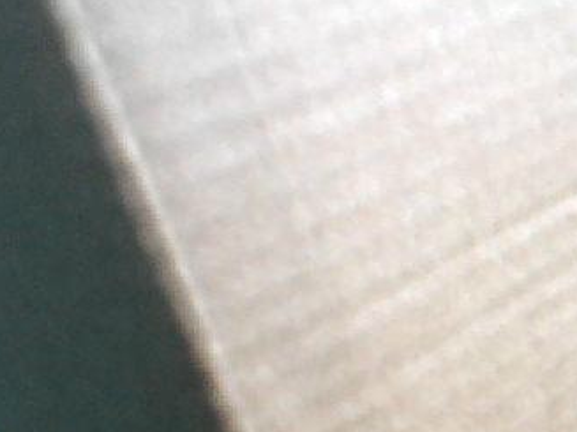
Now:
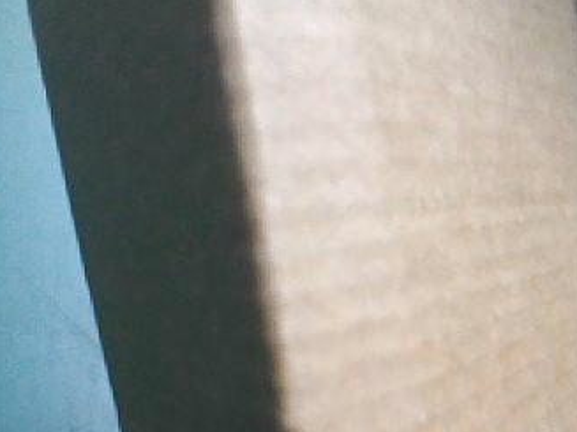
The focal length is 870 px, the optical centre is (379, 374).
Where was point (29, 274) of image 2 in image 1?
out of view
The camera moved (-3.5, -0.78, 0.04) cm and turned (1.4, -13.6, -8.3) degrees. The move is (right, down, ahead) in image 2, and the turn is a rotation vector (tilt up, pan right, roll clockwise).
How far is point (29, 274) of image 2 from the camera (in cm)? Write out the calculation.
In image 1: out of view, so can't triangulate
Depth: about 36.4 cm
